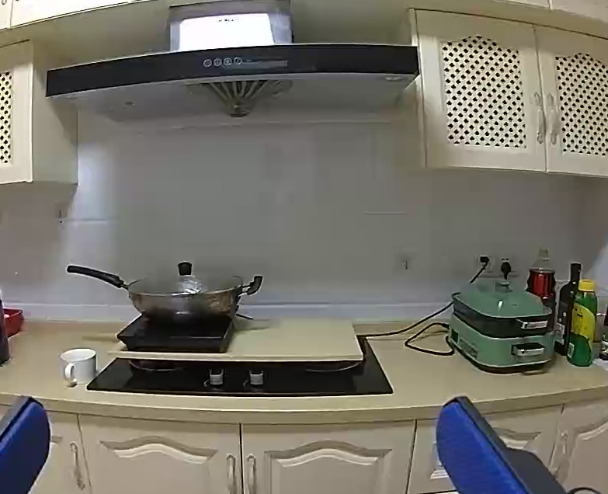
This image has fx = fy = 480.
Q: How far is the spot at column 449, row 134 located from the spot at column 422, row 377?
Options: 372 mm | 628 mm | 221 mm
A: 628 mm
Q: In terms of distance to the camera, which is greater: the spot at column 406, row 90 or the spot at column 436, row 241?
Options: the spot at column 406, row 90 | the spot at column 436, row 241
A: the spot at column 436, row 241
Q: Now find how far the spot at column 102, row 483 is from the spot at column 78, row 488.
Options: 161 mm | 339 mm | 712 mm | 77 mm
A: 77 mm
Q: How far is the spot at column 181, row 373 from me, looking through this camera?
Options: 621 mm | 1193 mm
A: 1193 mm
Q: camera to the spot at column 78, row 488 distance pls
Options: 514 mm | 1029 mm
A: 1029 mm
